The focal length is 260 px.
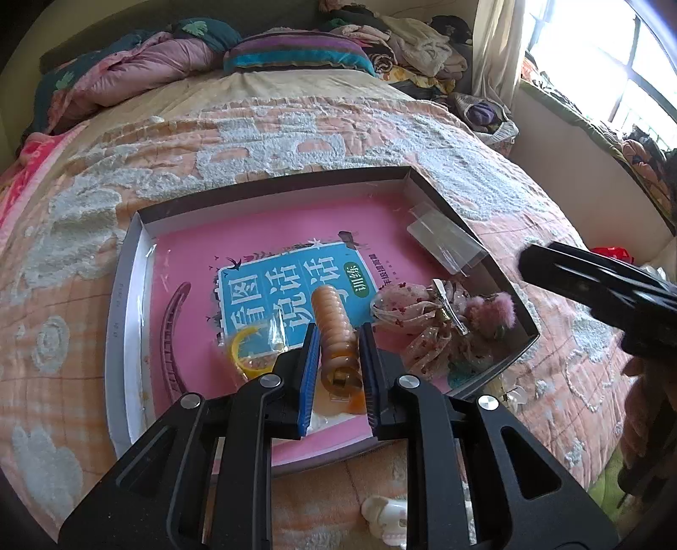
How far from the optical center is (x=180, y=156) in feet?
1.02

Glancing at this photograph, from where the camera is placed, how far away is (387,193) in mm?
284

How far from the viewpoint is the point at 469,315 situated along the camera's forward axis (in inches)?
6.81

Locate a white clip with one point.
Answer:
(389,518)

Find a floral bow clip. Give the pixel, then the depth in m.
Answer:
(427,313), 0.168 m

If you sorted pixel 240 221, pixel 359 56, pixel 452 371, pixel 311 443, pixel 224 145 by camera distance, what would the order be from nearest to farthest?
pixel 311 443
pixel 452 371
pixel 240 221
pixel 224 145
pixel 359 56

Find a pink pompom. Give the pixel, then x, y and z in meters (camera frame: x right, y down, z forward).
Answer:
[493,311], at (0.113, 0.030, 0.165)

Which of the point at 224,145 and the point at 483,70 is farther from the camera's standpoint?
the point at 483,70

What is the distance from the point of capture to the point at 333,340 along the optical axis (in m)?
0.12

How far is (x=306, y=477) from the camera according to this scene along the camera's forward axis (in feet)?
0.39

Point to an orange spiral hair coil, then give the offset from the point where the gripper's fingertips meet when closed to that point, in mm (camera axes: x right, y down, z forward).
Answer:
(332, 313), offset (-2, -13, 1)

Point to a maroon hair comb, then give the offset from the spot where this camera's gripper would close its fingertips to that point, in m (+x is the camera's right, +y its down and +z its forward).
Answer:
[172,322], offset (-0.111, 0.000, 0.017)

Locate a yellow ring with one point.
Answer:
(243,351)

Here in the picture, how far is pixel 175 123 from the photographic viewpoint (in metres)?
0.36

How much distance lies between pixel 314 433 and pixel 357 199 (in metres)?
0.23

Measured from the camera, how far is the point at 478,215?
29.7 cm

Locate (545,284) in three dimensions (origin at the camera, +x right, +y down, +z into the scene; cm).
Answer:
(9.6, 0.7, 9.3)

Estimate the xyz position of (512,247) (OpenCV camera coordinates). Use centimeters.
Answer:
(21.5, -2.7, 26.9)

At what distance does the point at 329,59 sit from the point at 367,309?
3.398 feet

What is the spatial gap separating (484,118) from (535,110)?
461 millimetres

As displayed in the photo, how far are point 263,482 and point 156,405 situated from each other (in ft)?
0.48

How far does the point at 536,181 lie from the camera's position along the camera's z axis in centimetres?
124.6

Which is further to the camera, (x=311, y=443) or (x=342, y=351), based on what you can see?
(x=311, y=443)
